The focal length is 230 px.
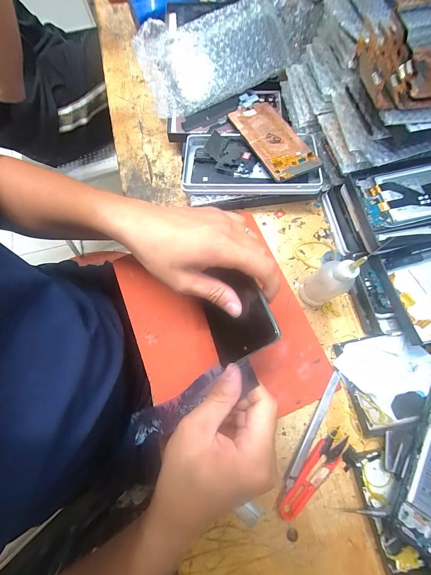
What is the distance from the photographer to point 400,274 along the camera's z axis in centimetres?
26.6

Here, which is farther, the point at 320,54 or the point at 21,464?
the point at 320,54

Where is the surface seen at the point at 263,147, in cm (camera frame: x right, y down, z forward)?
(6.5, -19.1, 31.8)

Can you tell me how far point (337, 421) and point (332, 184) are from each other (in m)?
0.290

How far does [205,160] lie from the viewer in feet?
1.080

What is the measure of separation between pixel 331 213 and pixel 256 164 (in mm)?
125

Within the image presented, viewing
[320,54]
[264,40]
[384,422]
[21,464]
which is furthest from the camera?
[264,40]

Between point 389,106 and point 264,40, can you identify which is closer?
point 389,106

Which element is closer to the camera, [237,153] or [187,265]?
[187,265]

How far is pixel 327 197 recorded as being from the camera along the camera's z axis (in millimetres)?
328

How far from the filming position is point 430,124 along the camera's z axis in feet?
0.713

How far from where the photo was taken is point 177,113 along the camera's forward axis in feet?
1.119

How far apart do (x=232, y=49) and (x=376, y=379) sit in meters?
0.467

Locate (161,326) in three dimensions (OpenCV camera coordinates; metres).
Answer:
(-0.068, 0.049, 0.291)

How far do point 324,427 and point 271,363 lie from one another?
87 millimetres

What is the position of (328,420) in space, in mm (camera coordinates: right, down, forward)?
(127, 149, 261)

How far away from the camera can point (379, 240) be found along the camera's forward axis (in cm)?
24.4

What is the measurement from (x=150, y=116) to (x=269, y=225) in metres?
0.279

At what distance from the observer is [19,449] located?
0.205m

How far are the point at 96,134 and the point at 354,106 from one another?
0.641 m

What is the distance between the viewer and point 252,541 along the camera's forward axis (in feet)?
0.765

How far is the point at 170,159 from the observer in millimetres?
369

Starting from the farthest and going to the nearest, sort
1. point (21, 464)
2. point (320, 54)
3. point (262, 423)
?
point (320, 54) > point (21, 464) > point (262, 423)
